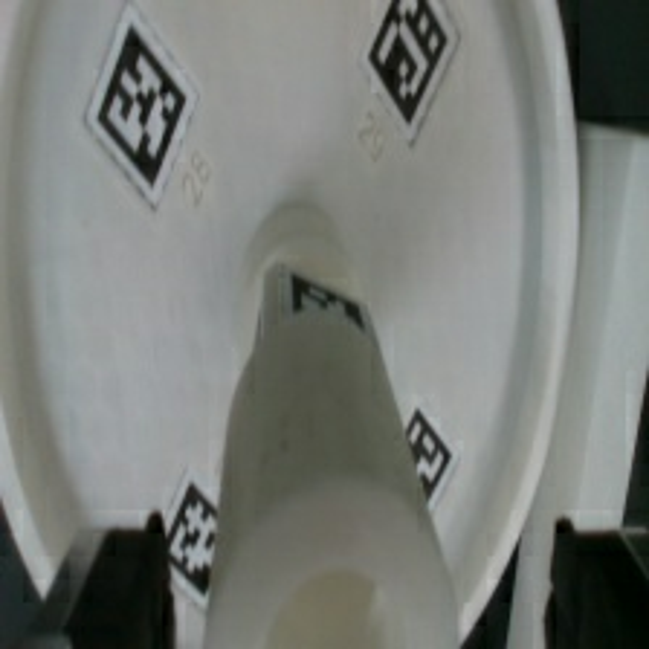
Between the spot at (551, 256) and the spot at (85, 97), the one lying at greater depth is the spot at (551, 256).
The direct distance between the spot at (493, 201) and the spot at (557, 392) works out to 48 millimetres.
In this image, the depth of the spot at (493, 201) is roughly 170 millimetres.
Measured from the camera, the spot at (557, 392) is 175 millimetres away.
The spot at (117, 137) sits 146 millimetres from the camera.
